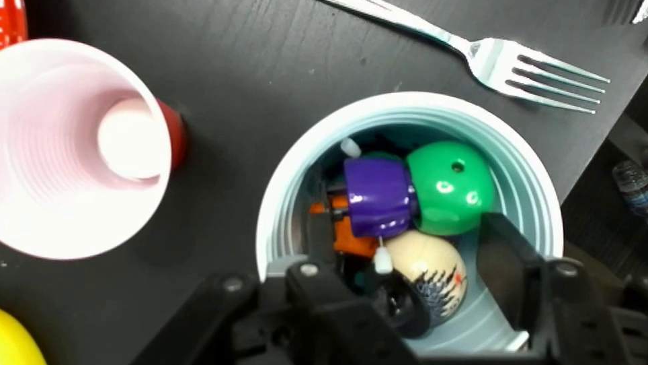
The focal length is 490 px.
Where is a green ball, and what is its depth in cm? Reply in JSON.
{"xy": [452, 188], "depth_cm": 16.1}
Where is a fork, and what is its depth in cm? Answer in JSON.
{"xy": [391, 10], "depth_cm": 26.2}
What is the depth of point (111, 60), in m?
0.175
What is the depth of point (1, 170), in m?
0.191
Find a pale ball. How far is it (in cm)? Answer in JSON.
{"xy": [131, 139], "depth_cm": 25.5}
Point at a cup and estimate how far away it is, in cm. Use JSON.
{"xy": [412, 101], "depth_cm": 15.6}
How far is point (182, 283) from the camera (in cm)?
28.2
